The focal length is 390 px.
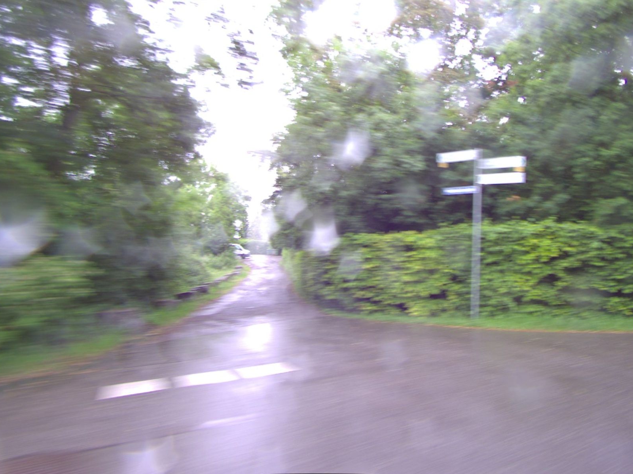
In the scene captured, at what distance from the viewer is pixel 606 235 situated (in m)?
8.17

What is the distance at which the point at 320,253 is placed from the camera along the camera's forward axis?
1199 centimetres

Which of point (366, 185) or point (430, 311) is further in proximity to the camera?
point (366, 185)

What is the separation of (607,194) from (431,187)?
13.5 ft

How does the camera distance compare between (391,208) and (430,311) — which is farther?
(391,208)

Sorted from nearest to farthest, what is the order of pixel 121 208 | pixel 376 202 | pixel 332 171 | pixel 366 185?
1. pixel 376 202
2. pixel 366 185
3. pixel 332 171
4. pixel 121 208

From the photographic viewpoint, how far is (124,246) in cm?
1169

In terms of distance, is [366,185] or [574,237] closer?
[574,237]

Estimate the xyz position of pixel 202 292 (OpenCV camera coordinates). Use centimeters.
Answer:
(-514, 238, 1758)

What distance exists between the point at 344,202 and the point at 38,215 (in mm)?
7604

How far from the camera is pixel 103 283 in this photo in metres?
10.2

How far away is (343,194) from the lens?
1142cm

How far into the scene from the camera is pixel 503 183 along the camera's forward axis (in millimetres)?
9933

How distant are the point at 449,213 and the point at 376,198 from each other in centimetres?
205

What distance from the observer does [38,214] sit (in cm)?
610

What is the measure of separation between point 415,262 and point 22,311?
7.76 m

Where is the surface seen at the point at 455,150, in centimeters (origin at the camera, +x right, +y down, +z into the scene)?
(316, -189, 879)

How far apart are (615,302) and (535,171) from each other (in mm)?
3309

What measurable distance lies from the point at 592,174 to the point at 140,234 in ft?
42.4

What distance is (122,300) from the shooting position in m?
11.9

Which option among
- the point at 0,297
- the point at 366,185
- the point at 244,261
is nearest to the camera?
the point at 0,297

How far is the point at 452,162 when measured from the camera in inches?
427

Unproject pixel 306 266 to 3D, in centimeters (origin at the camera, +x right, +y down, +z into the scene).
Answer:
(-41, 108, 1516)
